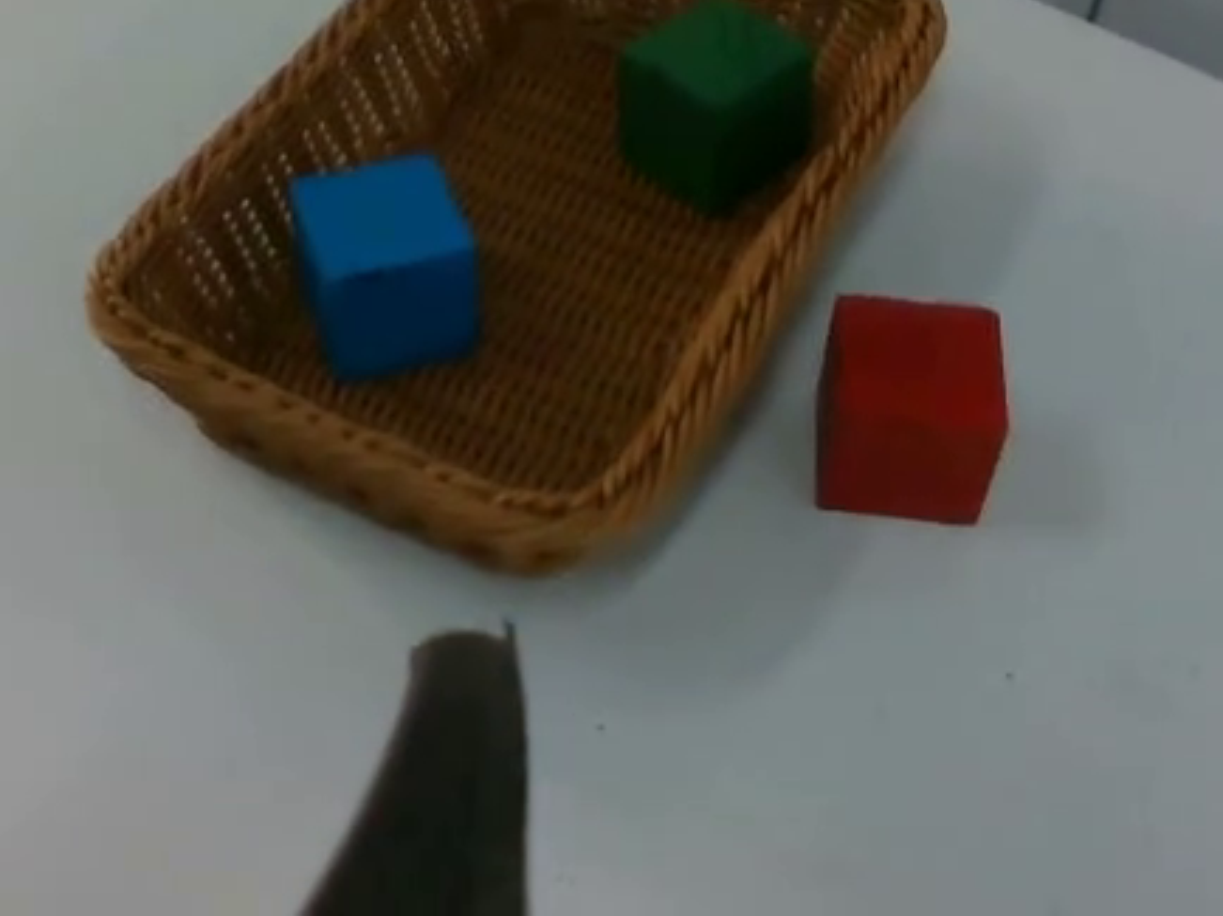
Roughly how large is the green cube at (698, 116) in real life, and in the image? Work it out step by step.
Physical span ≈ 7.0 cm
Endpoints: (643, 172), (785, 30)
Span in pixels = √((785 − 643)² + (172 − 30)²) = 201 px
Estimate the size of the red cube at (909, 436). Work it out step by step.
Physical span ≈ 6.8 cm
Endpoints: (901, 517), (925, 302)
Span in pixels = √((925 − 901)² + (517 − 302)²) = 216 px
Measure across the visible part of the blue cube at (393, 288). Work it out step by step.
Physical span ≈ 6.9 cm
Endpoints: (369, 163), (409, 368)
Span in pixels = √((409 − 369)² + (368 − 163)²) = 209 px
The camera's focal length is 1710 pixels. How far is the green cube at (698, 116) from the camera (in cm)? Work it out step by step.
Depth = focal length × physical span / span in pixels = 1710 × 7.0 / 201 = 59.6 cm
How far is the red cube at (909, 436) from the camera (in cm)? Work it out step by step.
Depth = focal length × physical span / span in pixels = 1710 × 6.8 / 216 = 53.8 cm
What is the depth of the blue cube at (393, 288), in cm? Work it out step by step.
Depth = focal length × physical span / span in pixels = 1710 × 6.9 / 209 = 56.5 cm
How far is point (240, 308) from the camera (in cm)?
58.8
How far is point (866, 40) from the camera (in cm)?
63.0
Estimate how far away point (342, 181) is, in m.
0.564
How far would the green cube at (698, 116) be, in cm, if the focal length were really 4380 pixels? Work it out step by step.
Depth = focal length × physical span / span in pixels = 4380 × 7.0 / 201 = 152.5 cm
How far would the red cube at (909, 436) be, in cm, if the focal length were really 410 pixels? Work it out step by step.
Depth = focal length × physical span / span in pixels = 410 × 6.8 / 216 = 12.9 cm
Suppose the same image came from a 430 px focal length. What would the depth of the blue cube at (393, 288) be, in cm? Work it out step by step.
Depth = focal length × physical span / span in pixels = 430 × 6.9 / 209 = 14.2 cm
